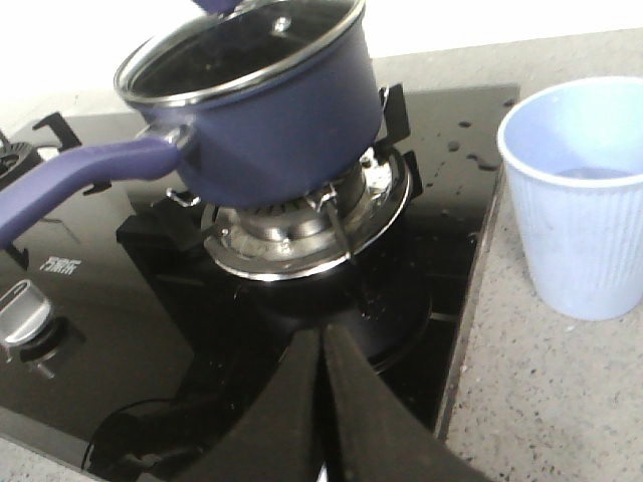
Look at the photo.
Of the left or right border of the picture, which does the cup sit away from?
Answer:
left
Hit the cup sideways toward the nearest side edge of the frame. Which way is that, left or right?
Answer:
right
